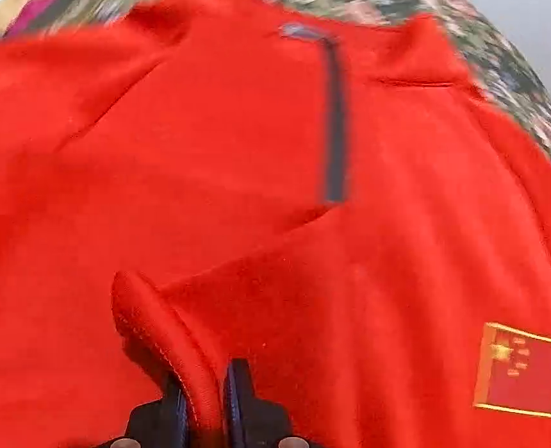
point (x=245, y=432) depth	82 mm
camera range to point (x=112, y=307)	133 mm
measured depth of point (x=362, y=441)	123 mm
line length point (x=52, y=302) to point (x=362, y=441)	128 mm
